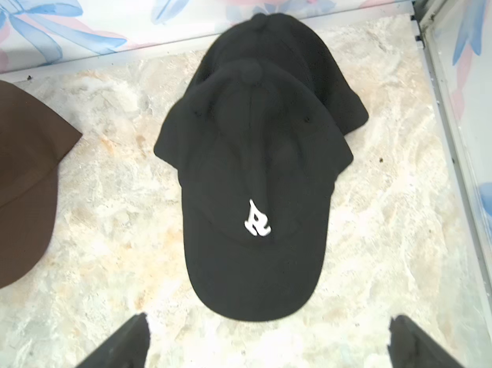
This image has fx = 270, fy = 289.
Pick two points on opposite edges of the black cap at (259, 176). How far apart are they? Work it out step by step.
Real span ≈ 23.9 cm
Edges: (228, 62), (297, 310)
Apparent span = sqrt((297 - 228)^2 + (310 - 62)^2) = 257 px
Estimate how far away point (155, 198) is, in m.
0.327
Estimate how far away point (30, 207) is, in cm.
31.3
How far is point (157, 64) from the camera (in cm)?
35.6
